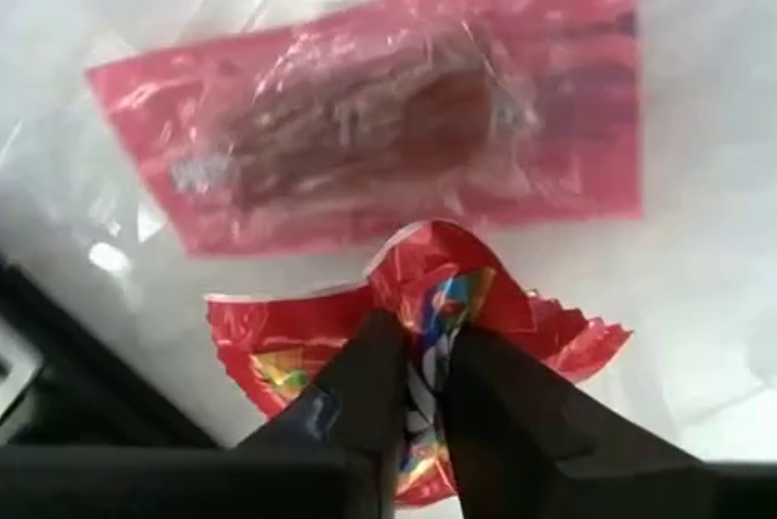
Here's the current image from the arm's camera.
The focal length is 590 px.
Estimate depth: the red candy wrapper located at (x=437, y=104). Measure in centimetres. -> 12.0 cm
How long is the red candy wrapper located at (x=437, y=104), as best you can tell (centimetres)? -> 11.7 cm
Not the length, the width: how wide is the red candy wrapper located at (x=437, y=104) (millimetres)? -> 49 mm
